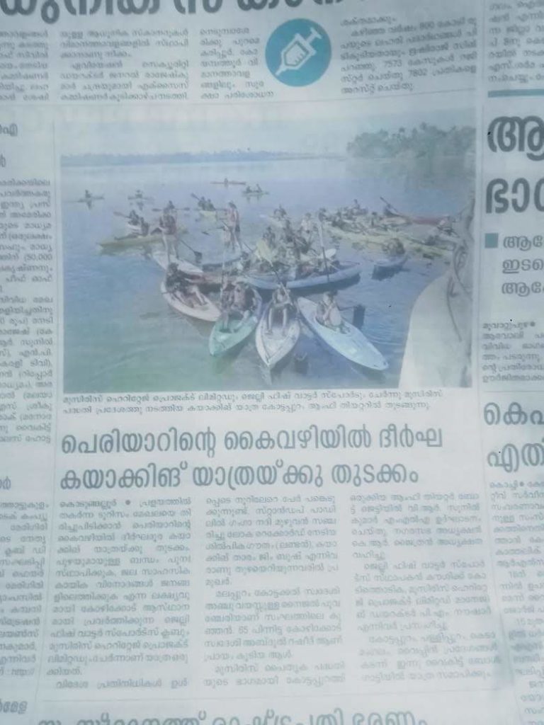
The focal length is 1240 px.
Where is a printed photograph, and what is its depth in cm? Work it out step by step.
Position in the image: (269, 250)
Edges: (63, 259), (472, 241)
Apparent span = √((472 - 63)² + (259 - 241)²) = 409 px
Physical span ≈ 12.4 cm
Depth = focal length × physical span / apparent span = 1240 × 12.4 / 409 = 37.6 cm
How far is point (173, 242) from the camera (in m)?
0.376
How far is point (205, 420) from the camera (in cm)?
37.2
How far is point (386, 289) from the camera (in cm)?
37.4
